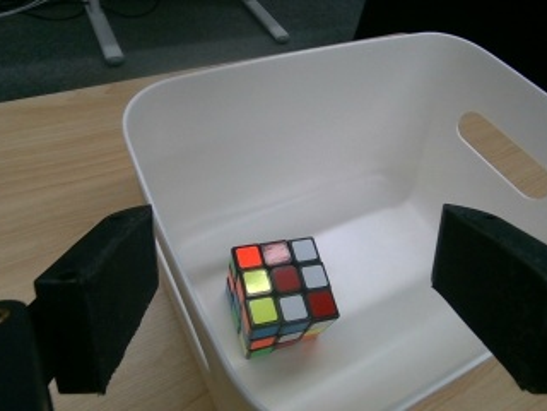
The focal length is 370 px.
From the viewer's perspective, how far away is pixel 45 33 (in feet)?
4.811

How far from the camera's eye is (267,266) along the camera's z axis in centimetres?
23.5

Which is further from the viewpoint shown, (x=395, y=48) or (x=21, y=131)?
(x=21, y=131)

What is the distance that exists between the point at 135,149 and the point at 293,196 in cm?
17.8

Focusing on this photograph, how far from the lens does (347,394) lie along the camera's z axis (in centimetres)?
25.2

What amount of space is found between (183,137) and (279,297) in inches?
4.41

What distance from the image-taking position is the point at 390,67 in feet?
0.906

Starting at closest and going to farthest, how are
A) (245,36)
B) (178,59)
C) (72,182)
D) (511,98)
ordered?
(511,98) < (72,182) < (178,59) < (245,36)

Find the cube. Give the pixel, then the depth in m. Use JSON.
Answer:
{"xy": [281, 297], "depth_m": 0.224}

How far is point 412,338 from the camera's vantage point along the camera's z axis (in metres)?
0.283

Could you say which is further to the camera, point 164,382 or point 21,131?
point 21,131

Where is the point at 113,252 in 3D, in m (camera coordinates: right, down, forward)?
(-0.032, 0.009, 0.072)

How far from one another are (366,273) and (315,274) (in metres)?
0.091

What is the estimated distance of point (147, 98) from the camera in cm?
18.5

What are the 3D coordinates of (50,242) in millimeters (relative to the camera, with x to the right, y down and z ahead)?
(-175, 29, 283)

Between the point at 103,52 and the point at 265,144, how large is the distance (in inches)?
56.15

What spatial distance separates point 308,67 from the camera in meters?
0.238

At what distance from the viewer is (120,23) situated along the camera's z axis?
1.603 metres
